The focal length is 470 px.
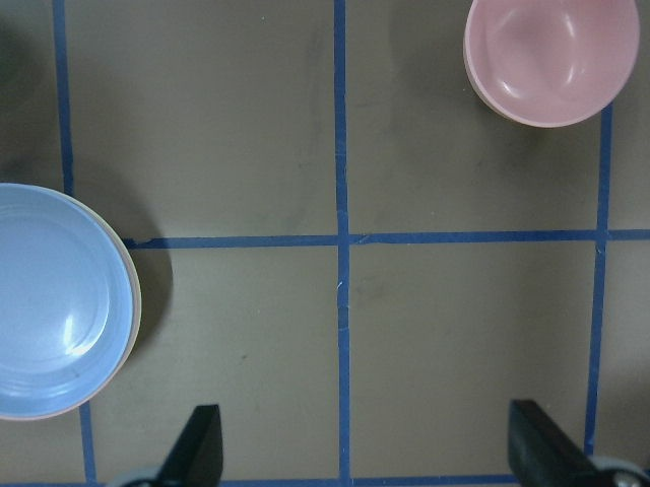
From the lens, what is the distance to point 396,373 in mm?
444

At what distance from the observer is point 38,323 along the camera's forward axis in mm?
427

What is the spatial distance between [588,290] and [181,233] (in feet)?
1.251

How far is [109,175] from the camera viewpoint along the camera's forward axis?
1.386 ft

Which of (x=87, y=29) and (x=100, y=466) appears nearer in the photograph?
(x=87, y=29)

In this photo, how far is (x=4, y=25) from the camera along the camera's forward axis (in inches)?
15.98

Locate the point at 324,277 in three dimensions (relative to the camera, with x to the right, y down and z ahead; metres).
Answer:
(-0.006, 0.035, 0.435)

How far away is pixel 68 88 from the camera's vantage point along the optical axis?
413 mm

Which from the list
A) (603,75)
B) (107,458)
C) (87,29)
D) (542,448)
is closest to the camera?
(542,448)

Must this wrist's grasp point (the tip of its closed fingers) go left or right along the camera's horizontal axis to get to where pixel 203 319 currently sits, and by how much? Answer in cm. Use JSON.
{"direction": "left", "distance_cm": 13.0}

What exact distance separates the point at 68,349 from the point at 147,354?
0.071 meters

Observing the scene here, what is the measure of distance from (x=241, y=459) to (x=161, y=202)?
0.257 metres

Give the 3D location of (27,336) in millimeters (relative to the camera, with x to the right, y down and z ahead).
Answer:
(-277, 88, 427)

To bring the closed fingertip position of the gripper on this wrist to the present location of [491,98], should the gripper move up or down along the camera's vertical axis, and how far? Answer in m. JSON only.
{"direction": "up", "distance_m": 0.171}

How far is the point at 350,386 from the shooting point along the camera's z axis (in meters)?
0.446

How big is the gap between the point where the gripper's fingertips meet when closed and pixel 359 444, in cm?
32.4

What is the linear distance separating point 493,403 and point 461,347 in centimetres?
6.4

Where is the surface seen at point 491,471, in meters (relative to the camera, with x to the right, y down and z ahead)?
(0.156, 0.225, 0.456)

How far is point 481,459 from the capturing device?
454 millimetres

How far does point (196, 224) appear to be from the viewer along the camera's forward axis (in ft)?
1.405

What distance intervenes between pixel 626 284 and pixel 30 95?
1.865ft

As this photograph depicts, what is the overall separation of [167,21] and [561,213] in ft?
1.285

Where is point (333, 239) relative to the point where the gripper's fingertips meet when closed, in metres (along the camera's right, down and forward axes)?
(-0.008, -0.060, 0.272)

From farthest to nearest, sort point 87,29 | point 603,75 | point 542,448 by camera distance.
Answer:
point 87,29, point 603,75, point 542,448

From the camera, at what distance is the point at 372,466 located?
455 mm

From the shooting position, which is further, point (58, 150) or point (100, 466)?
point (100, 466)
